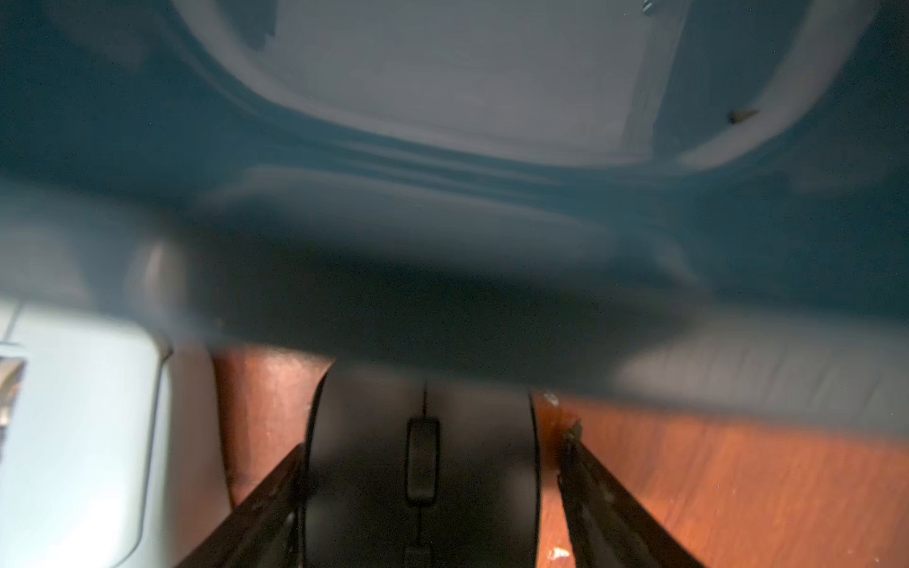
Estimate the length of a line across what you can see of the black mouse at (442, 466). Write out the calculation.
Actual size ≈ 5.3 cm
Edge pixels: (303, 466), (538, 466)
Size in pixels = 538 - 303 = 235 px
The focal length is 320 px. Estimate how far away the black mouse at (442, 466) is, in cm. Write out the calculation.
Distance from the camera = focal length × actual size / size in pixels = 320 × 5.3 / 235 = 7.2 cm
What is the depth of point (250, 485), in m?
0.10
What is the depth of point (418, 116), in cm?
7.0
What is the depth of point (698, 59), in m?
0.07
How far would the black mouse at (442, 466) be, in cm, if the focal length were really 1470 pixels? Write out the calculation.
Distance from the camera = focal length × actual size / size in pixels = 1470 × 5.3 / 235 = 33.2 cm
